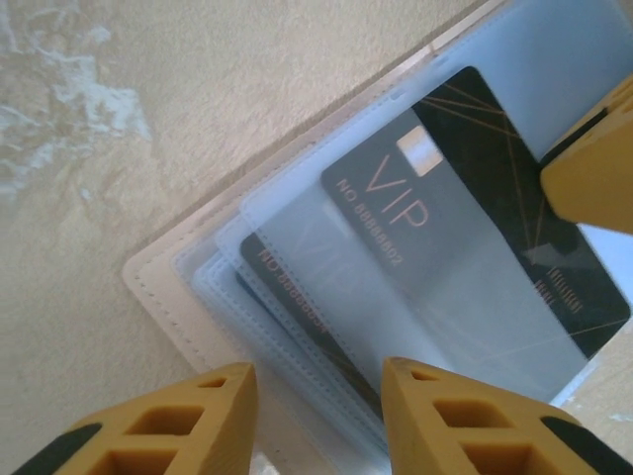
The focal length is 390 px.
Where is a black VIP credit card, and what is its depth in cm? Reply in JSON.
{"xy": [255, 254], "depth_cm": 9.7}
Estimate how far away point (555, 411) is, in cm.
6.4
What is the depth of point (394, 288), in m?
0.10
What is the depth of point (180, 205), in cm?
9.9
